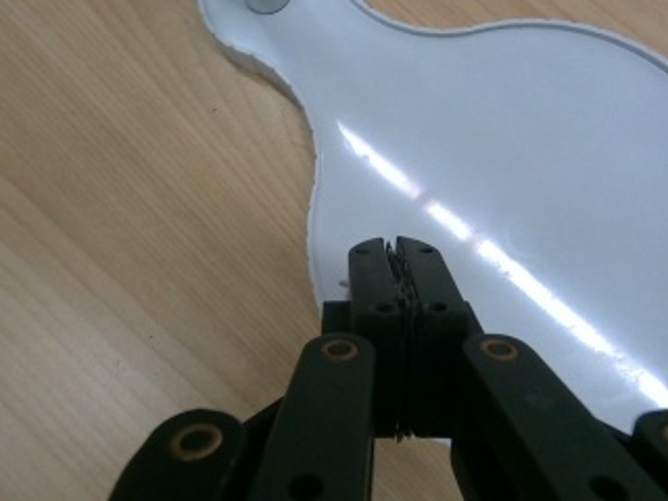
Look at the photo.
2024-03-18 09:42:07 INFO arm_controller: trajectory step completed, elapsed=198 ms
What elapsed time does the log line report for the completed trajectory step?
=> 198 ms
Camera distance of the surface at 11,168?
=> ~20.9 cm.
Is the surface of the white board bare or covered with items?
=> Bare, apart from a reflection.
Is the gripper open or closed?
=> The gripper is closed.
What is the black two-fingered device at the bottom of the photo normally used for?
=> It is normally used for grasping and holding objects.
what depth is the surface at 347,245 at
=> ~17.7 cm.
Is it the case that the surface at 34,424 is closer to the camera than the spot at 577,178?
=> No.
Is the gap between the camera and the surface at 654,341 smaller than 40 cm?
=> Yes.
